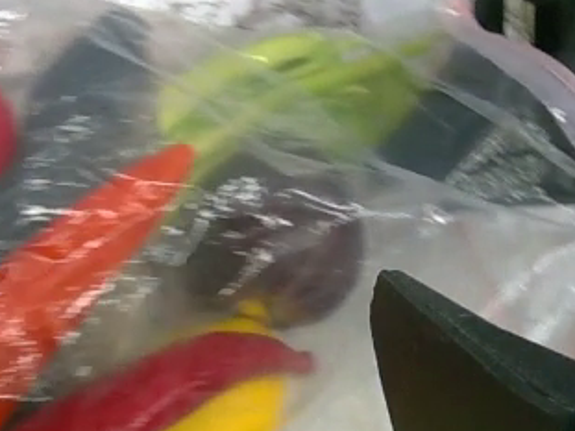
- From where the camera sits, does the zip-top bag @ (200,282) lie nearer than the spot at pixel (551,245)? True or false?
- true
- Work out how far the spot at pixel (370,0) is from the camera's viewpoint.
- Approximately 18 in.
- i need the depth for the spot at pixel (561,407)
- 3 in or so.
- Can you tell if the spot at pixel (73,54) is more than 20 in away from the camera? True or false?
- false
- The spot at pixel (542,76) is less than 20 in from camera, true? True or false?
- true
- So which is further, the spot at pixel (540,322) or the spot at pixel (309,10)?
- The spot at pixel (309,10) is farther.
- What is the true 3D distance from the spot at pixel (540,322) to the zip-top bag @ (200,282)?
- Somewhere around 6 in.
